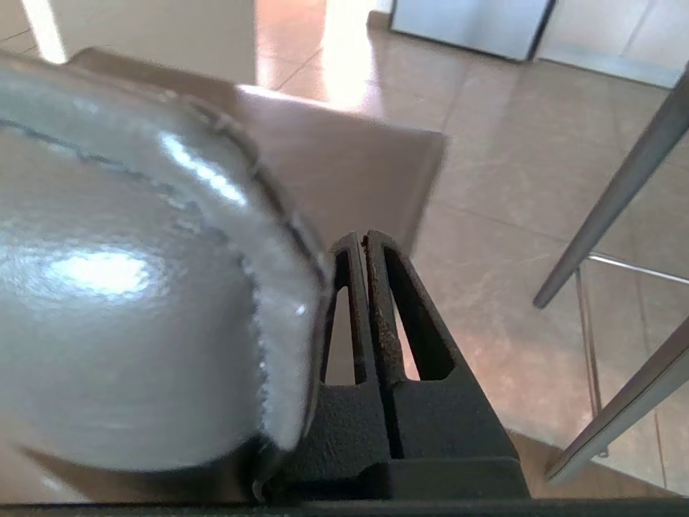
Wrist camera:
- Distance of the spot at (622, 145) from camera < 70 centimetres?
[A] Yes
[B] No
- B
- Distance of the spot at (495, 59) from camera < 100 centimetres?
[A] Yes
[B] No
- B
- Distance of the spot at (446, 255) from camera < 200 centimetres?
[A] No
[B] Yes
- B
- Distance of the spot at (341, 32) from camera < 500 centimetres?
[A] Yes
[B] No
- A
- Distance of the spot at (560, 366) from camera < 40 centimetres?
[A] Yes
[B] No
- B
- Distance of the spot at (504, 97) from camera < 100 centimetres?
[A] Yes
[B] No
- B
